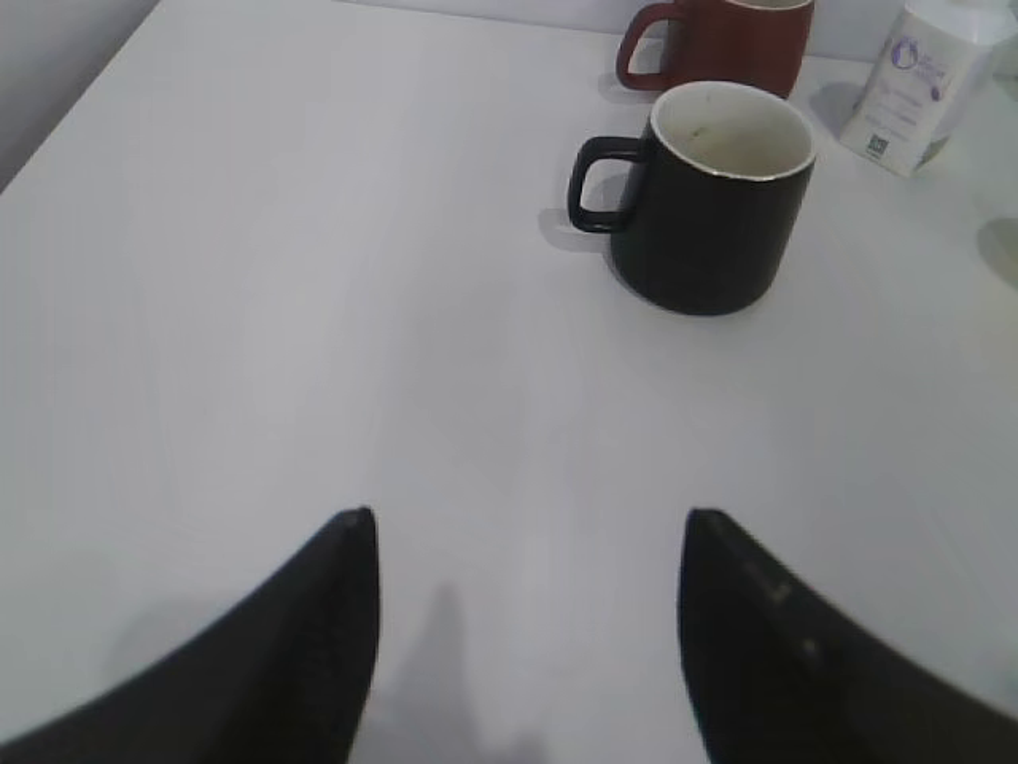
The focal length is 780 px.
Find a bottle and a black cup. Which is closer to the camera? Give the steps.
Bottle: pixel (942, 51), depth ≈ 45.7 cm
Black cup: pixel (708, 245), depth ≈ 37.5 cm
Compare the depths: 37.5 < 45.7
Closer to the camera: black cup
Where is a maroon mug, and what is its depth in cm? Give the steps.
Pixel: (737, 40)
Endpoints: (624, 39), (803, 49)
Size in pixels = sqrt((803 - 624)^2 + (49 - 39)^2) = 179 px
Physical size ≈ 11.2 cm
Depth = focal length * physical size / size in pixels = 780 * 11.2 / 179 = 48.8 cm
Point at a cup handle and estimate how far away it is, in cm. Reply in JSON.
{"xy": [627, 150], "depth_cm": 38.2}
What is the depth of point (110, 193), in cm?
43.6
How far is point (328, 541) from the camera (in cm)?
10.3
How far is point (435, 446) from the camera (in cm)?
34.2
